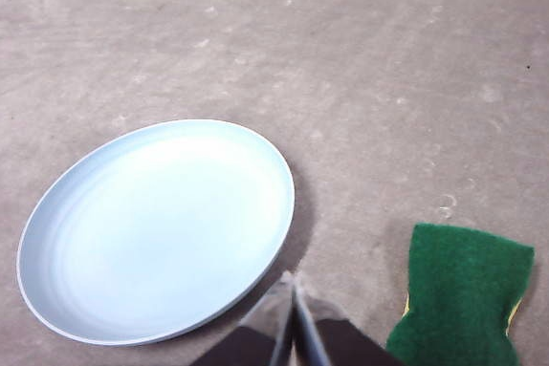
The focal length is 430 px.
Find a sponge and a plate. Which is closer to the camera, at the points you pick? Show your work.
Sponge: at (461, 299), depth ≈ 23.2 cm
Plate: at (160, 226), depth ≈ 32.7 cm
Depths: 23.2 < 32.7
Closer: sponge
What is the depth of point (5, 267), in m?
0.328
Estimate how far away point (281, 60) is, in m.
0.459
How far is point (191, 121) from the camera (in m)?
0.380
